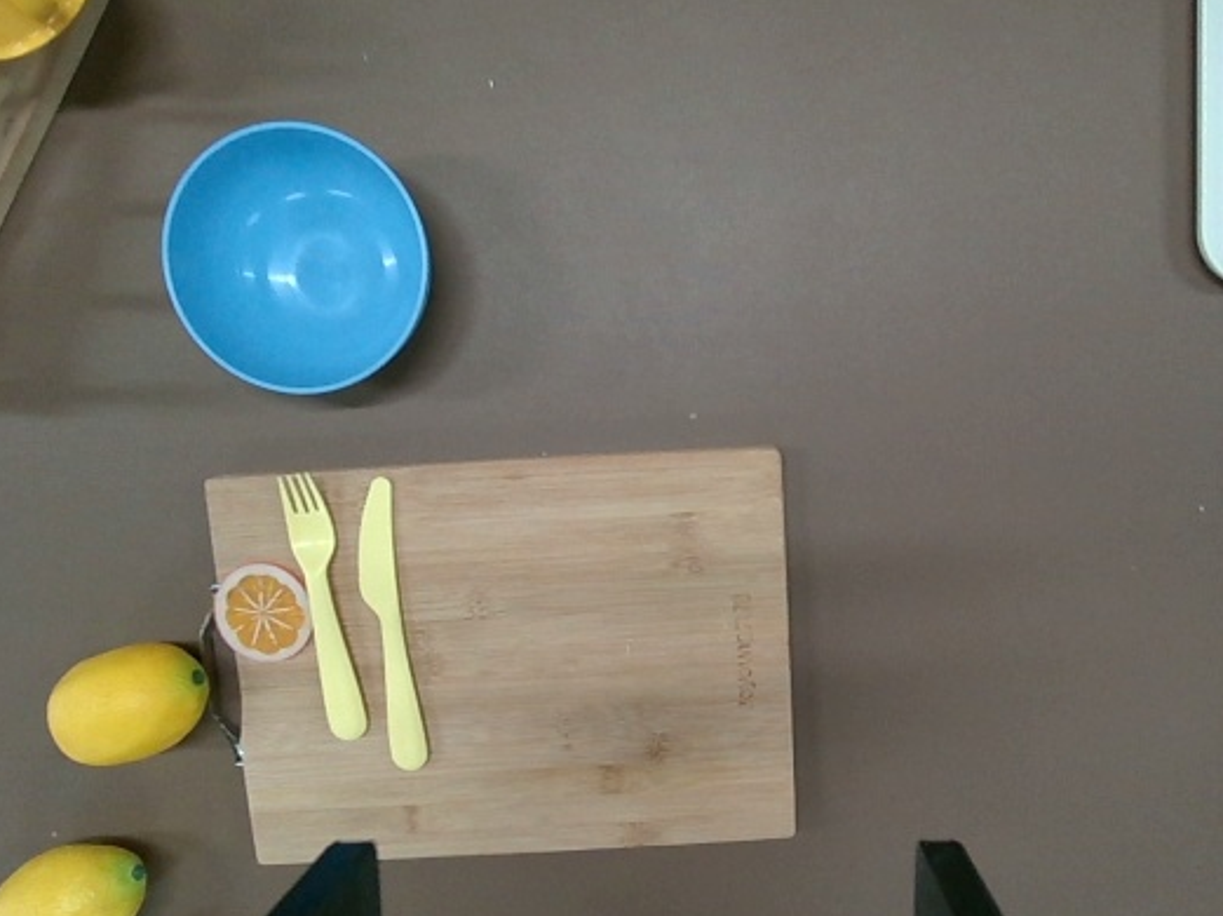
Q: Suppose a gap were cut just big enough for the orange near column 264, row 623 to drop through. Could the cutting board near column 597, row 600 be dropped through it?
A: No
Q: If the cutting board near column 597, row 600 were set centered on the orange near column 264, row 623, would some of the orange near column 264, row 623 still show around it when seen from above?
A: No
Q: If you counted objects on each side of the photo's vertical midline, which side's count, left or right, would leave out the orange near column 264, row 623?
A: Right
